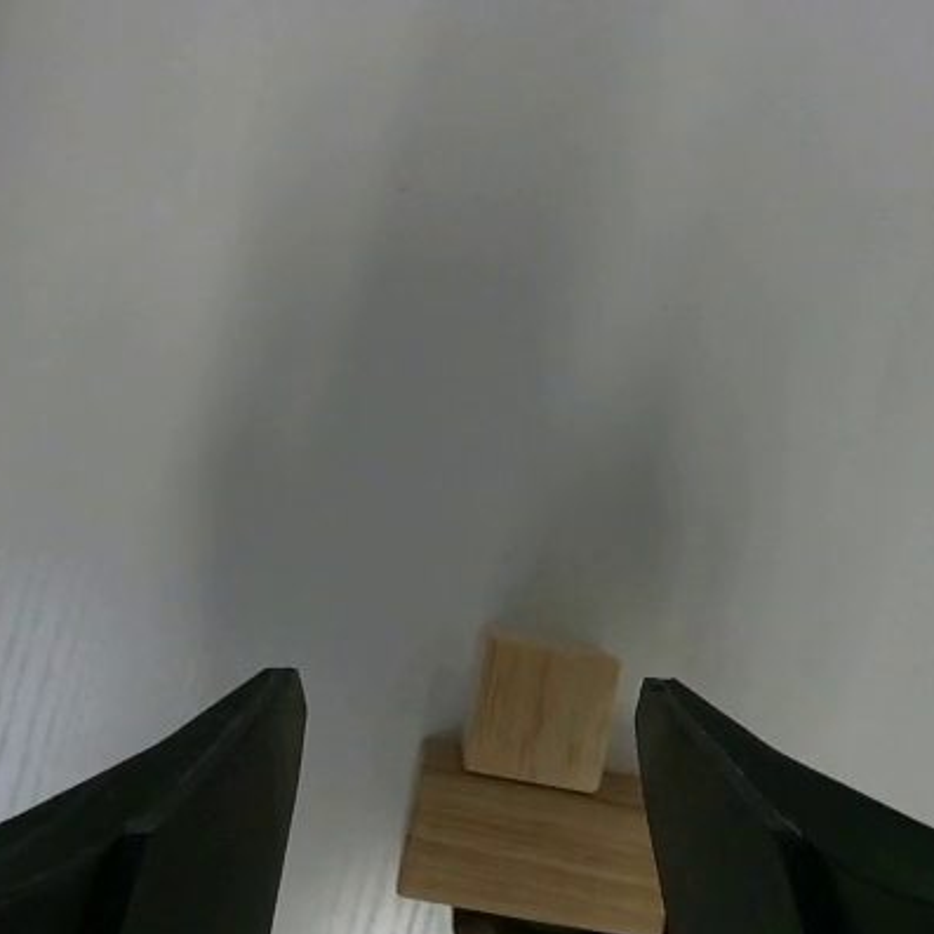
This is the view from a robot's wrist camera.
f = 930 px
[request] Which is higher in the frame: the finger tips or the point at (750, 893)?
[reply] The finger tips.
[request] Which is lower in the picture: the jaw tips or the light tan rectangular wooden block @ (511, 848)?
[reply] The light tan rectangular wooden block @ (511, 848).
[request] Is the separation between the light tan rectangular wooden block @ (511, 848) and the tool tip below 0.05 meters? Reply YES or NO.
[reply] NO.
